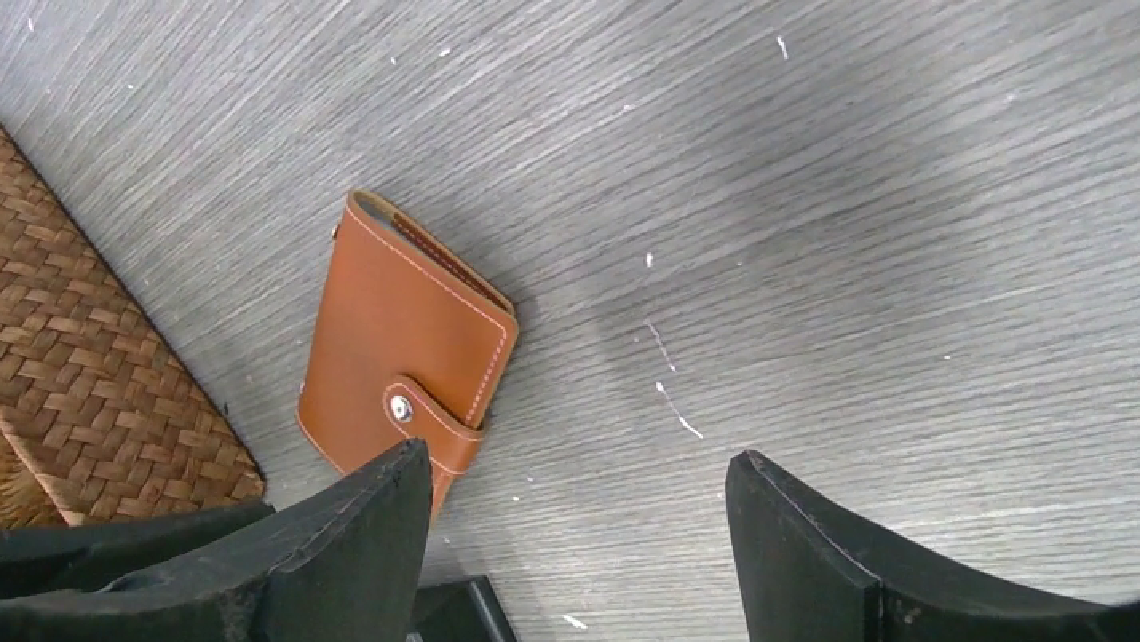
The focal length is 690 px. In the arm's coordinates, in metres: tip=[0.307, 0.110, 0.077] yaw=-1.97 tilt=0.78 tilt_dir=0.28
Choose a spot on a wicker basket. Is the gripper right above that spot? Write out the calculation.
Wicker basket: pixel (72, 431)
Where the gripper would land: (696, 388)
Error right in the image: about -0.251 m
Error up in the image: about -0.044 m
Image right, in the arm's axes = (cos(yaw), sin(yaw)) = (cos(-1.97), sin(-1.97)) = (-0.389, -0.921)
Image up, in the arm's axes = (-sin(yaw), cos(yaw)) = (0.921, -0.389)
Move = error right * image right + error up * image up = -0.251 * (-0.389, -0.921) + (-0.044) * (0.921, -0.389) = (0.057, 0.248) m
Target = tip + move = (0.307, 0.110) + (0.057, 0.248) = (0.364, 0.358) m
Distance to move = sqrt(0.057^2 + 0.248^2) = 0.254 m
Lined up (within 0.02 m)? 0.254 >= 0.02, so no
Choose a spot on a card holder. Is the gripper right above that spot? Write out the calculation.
Card holder: pixel (415, 323)
Where the gripper would land: (696, 388)
Error right in the image: about -0.092 m
Error up in the image: about 0.012 m
Image right, in the arm's axes = (cos(yaw), sin(yaw)) = (cos(-1.97), sin(-1.97)) = (-0.389, -0.921)
Image up, in the arm's axes = (-sin(yaw), cos(yaw)) = (0.921, -0.389)
Move = error right * image right + error up * image up = -0.092 * (-0.389, -0.921) + 0.012 * (0.921, -0.389) = (0.047, 0.080) m
Target = tip + move = (0.307, 0.110) + (0.047, 0.080) = (0.354, 0.190) m
Distance to move = sqrt(0.047^2 + 0.080^2) = 0.093 m
Lined up (within 0.02 m)? 0.093 >= 0.02, so no
